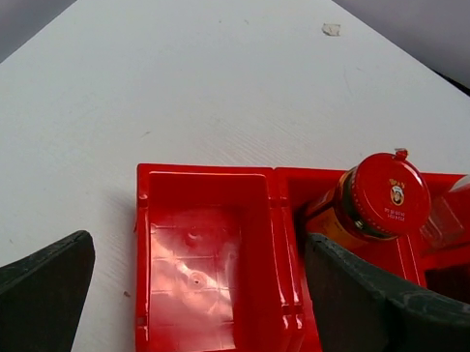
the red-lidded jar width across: 5.8 centimetres.
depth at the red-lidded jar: 27.7 centimetres.
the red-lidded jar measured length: 10.8 centimetres.
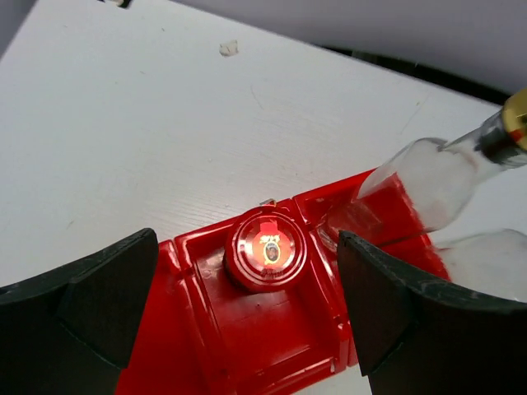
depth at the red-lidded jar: 24.2 centimetres.
